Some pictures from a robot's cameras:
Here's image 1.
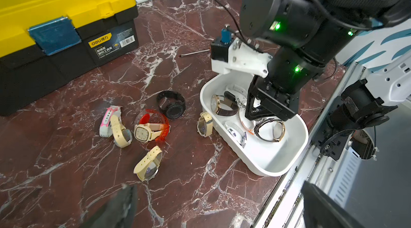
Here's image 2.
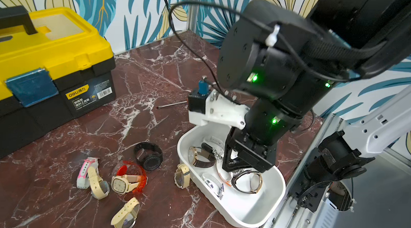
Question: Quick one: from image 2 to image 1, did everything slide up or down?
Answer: up

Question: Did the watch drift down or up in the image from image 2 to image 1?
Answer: up

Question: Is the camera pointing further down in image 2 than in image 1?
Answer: no

